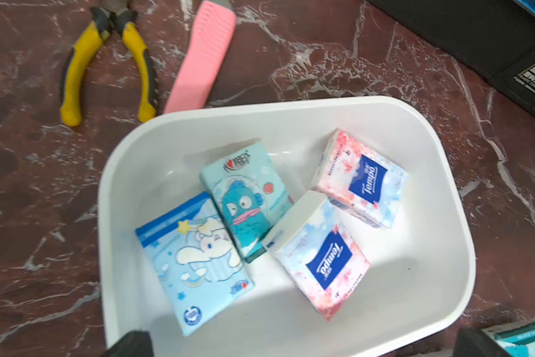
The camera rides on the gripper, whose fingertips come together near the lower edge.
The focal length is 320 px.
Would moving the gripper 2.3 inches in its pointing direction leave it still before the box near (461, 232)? Yes
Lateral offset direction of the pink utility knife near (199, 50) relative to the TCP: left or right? Left
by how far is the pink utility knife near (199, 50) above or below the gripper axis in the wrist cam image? Up by 1.7 inches
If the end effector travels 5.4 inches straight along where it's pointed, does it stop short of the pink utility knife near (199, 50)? Yes
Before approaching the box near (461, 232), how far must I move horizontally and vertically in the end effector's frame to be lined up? Right by 4.8 inches, down by 2.8 inches
